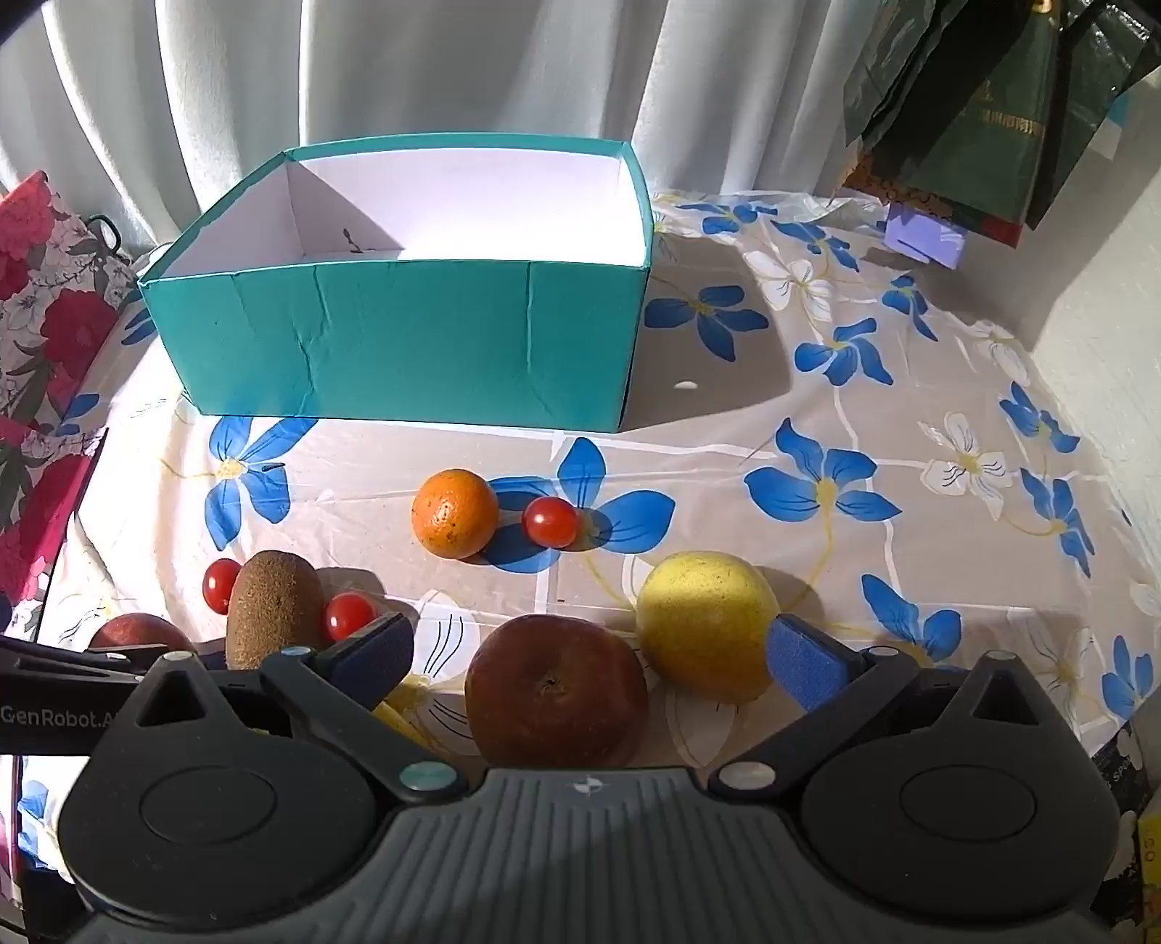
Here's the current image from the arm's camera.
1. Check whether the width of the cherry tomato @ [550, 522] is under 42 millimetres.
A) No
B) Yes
B
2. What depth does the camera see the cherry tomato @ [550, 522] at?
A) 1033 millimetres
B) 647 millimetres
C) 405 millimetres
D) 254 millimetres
D
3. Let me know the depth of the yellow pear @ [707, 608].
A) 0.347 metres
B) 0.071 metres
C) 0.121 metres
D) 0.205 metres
D
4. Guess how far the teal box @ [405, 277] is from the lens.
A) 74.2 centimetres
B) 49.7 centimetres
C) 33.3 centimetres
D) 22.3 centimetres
D
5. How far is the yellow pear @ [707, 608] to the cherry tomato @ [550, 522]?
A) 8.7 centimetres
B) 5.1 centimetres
A
